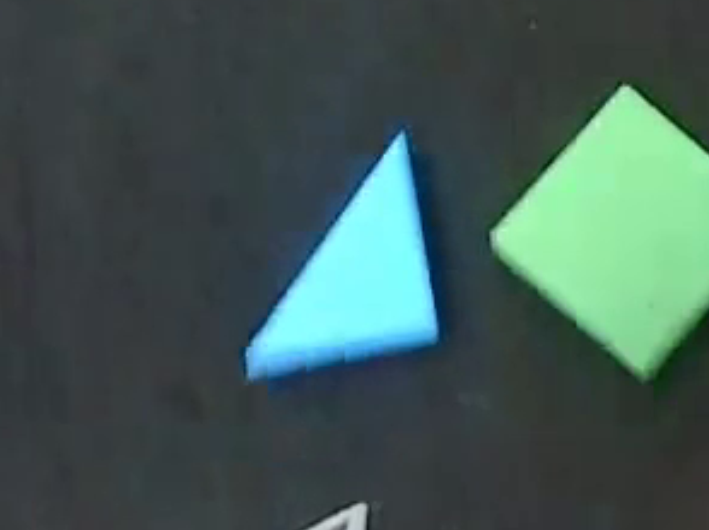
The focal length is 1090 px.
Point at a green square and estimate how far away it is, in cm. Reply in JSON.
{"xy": [635, 227], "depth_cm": 17.9}
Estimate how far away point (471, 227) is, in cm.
18.9
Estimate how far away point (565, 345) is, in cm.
18.8
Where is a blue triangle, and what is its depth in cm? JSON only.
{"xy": [360, 299], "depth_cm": 18.4}
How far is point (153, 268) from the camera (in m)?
0.195
